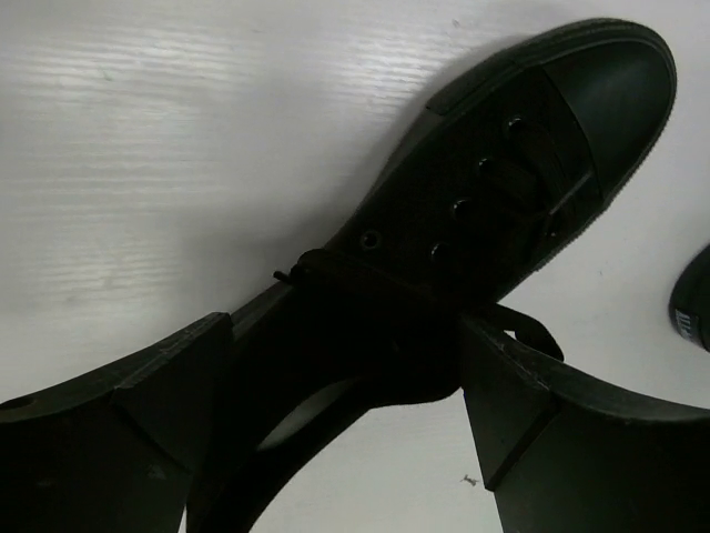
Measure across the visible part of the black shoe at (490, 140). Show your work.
Real size ~ 8.6 cm
Endpoints: (434, 97), (593, 219)
Size in pixels = sqrt((593 - 434)**2 + (219 - 97)**2) = 200 px
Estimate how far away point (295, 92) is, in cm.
17.4
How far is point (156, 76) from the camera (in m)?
0.161
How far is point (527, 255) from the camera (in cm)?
17.5
